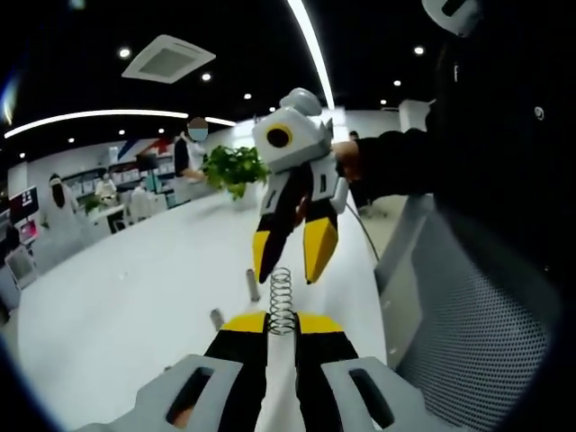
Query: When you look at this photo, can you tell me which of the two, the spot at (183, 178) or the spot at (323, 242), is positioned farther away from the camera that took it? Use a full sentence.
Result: Ranking the spot at (183, 178) and the spot at (323, 242) by depth, the farther comes out as the spot at (183, 178).
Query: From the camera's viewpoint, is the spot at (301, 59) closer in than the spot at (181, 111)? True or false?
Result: true
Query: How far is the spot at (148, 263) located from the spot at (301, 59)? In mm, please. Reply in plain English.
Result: Straight-line distance, the spot at (148, 263) to the spot at (301, 59): 3813 millimeters.
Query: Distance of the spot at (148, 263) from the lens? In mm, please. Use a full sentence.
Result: The camera is separated from the spot at (148, 263) by 441 millimeters.
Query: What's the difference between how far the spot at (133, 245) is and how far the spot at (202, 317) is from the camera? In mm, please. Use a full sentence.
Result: The spot at (133, 245) is farther from the camera than the spot at (202, 317) by 330 millimeters.
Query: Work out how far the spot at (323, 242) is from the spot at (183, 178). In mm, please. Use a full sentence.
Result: The spot at (323, 242) and the spot at (183, 178) sit about 1708 millimeters from each other.
